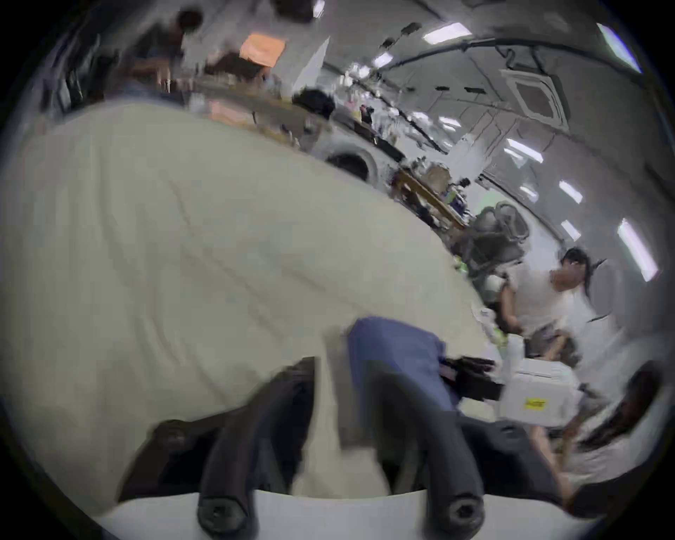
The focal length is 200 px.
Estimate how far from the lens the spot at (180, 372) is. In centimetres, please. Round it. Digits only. 11
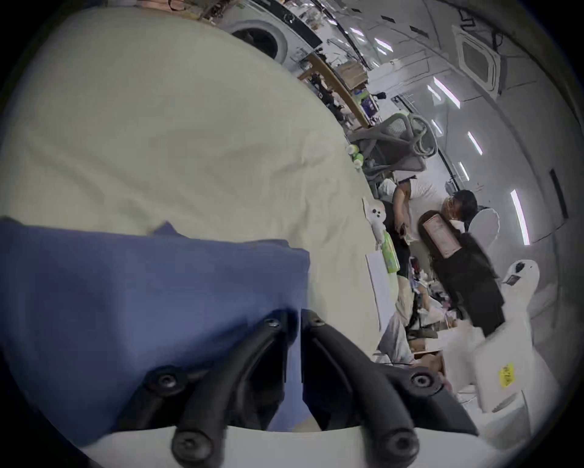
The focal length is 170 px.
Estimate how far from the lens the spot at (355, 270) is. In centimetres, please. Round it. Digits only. 33
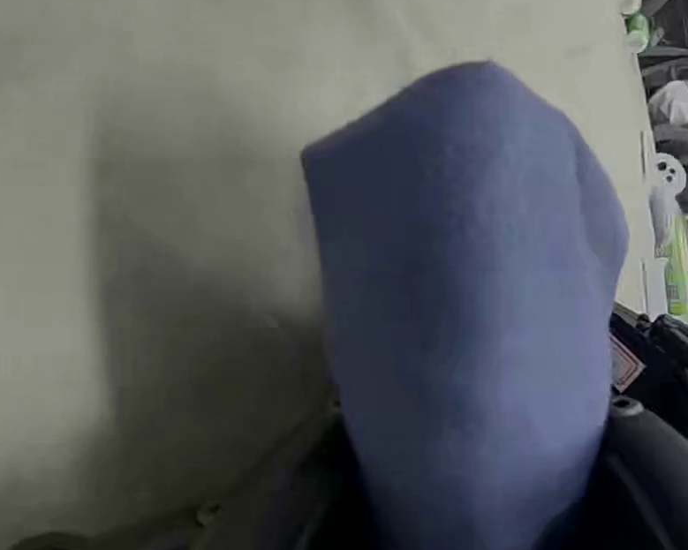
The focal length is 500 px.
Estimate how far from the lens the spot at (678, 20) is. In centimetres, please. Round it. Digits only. 106
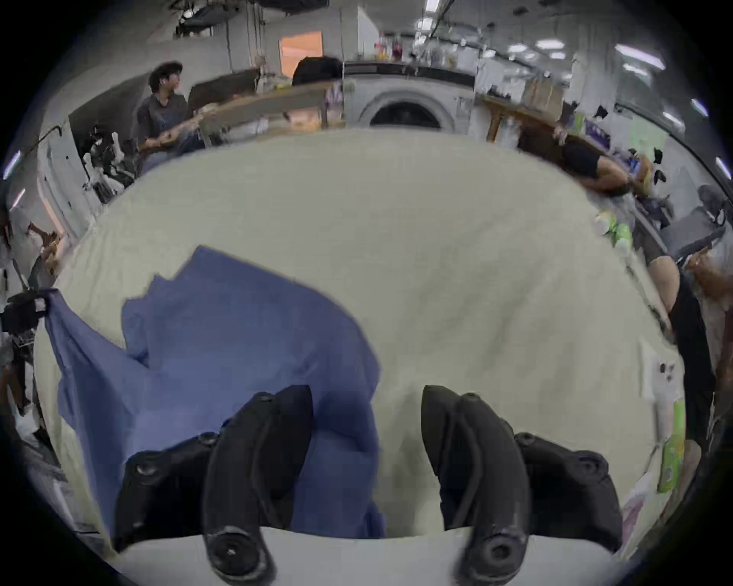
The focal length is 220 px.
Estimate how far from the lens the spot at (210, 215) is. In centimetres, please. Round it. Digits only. 26
